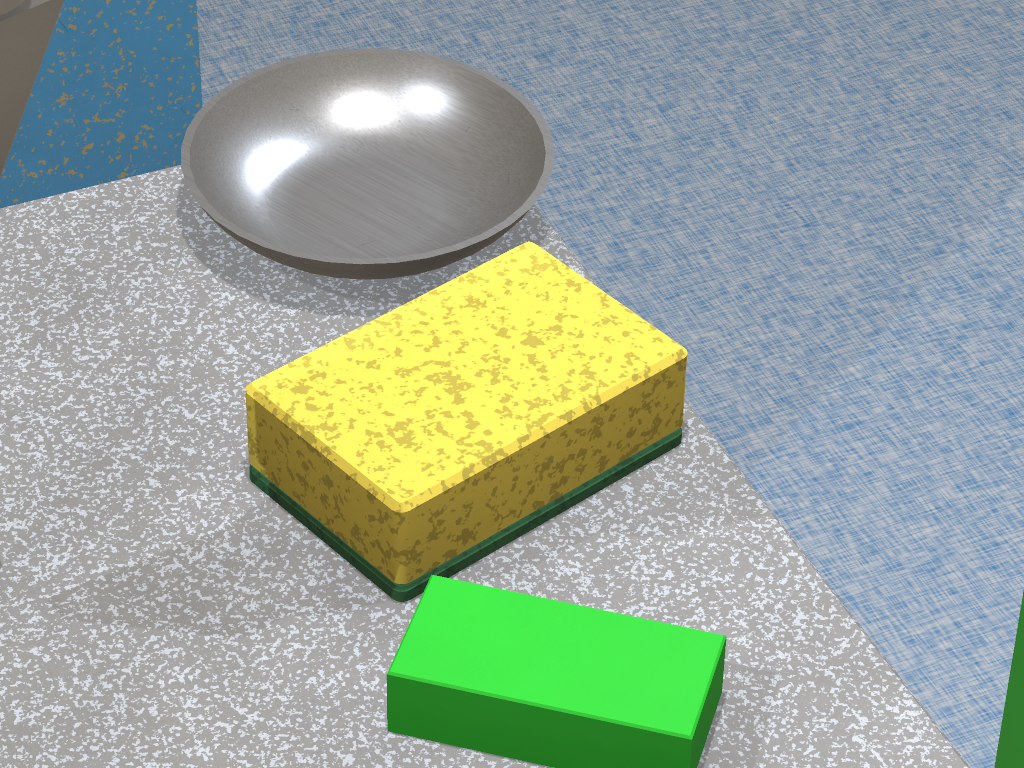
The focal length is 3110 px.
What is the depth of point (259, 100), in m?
1.064
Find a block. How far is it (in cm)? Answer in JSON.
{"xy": [553, 680], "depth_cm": 84.5}
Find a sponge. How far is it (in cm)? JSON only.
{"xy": [465, 418], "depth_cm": 90.8}
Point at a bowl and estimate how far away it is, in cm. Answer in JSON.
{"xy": [367, 161], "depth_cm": 106.6}
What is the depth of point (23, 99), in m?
0.775
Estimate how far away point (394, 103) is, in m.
1.076
